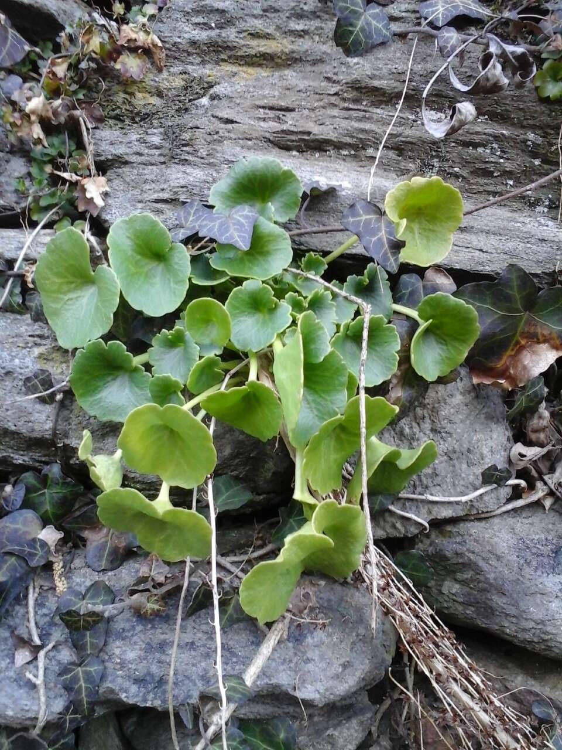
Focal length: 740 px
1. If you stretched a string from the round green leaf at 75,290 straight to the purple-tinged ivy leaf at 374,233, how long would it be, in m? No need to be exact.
0.14 m
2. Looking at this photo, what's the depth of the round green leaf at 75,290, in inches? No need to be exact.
13 in
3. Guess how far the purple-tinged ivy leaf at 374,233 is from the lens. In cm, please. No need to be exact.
34 cm
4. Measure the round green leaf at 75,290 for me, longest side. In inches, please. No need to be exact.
2 in
